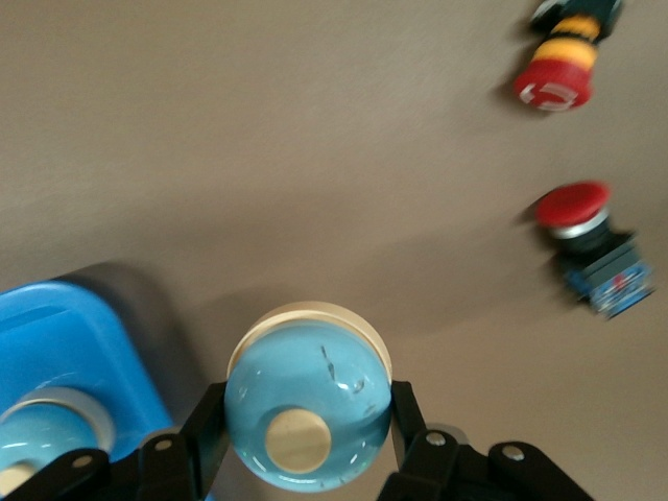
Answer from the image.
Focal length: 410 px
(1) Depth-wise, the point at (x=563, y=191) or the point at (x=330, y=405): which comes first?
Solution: the point at (x=330, y=405)
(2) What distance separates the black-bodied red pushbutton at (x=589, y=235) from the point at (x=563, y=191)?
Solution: about 31 mm
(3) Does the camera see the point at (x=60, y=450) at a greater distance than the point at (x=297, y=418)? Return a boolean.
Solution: true
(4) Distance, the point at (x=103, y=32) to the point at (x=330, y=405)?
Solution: about 220 mm
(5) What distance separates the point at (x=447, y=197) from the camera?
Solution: about 245 mm
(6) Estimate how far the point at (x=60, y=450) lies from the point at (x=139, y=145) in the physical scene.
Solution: about 179 mm
